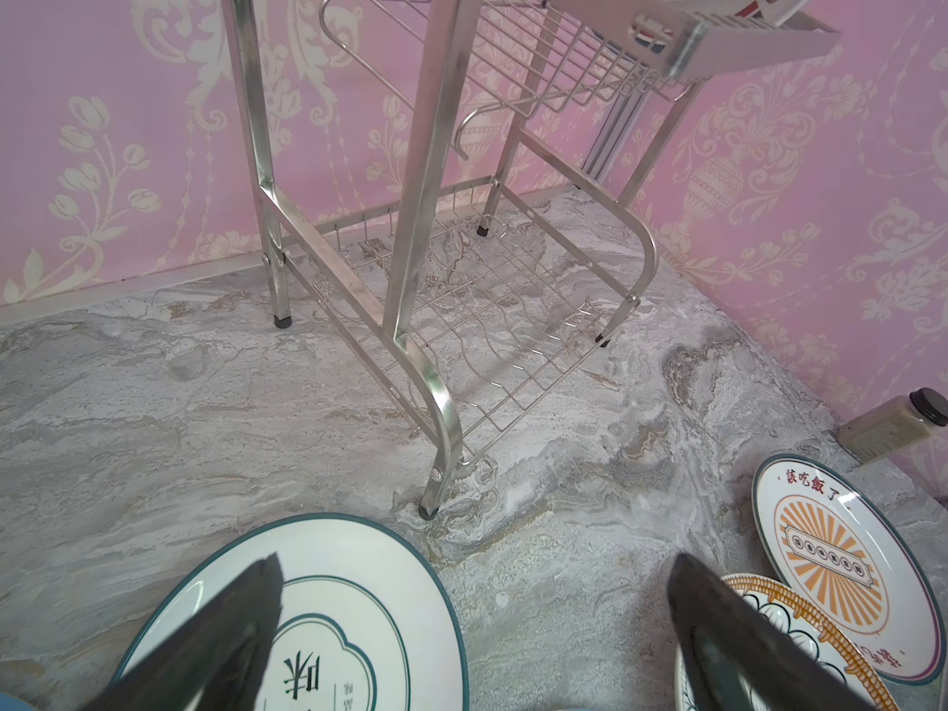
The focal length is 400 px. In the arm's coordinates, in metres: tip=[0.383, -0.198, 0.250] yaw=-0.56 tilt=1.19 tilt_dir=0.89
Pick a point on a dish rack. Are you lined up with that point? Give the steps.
Dish rack: at (438, 292)
Spot straight below the gripper: (373, 669)
Error right in the picture ≈ 0.026 m
Error up in the picture ≈ 0.350 m
Picture right, in the arm's axes = (cos(yaw), sin(yaw)) = (cos(-0.56), sin(-0.56)) = (0.847, -0.531)
Picture up, in the arm's axes = (-sin(yaw), cos(yaw)) = (0.531, 0.847)
Move = error right × picture right + error up × picture up = 0.026 × (0.847, -0.531) + 0.350 × (0.531, 0.847) = (0.208, 0.283) m
Goal = tip + move = (0.383, -0.198) + (0.208, 0.283) = (0.591, 0.085) m
Distance to move = √(0.208² + 0.283²) = 0.351 m
Lined up (within 0.02 m)? 0.351 ≥ 0.02, so no
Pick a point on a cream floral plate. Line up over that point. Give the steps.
Cream floral plate: at (797, 618)
Spot straight below the gripper: (373, 669)
Error right in the picture ≈ 0.354 m
Error up in the picture ≈ 0.033 m
Picture right, in the arm's axes = (cos(yaw), sin(yaw)) = (cos(-0.56), sin(-0.56)) = (0.847, -0.531)
Picture up, in the arm's axes = (-sin(yaw), cos(yaw)) = (0.531, 0.847)
Move = error right × picture right + error up × picture up = 0.354 × (0.847, -0.531) + 0.033 × (0.531, 0.847) = (0.317, -0.160) m
Goal = tip + move = (0.383, -0.198) + (0.317, -0.160) = (0.700, -0.358) m
Distance to move = √(0.317² + (-0.160)²) = 0.355 m
Lined up before the move (within 0.02 m)? 0.355 ≥ 0.02, so no
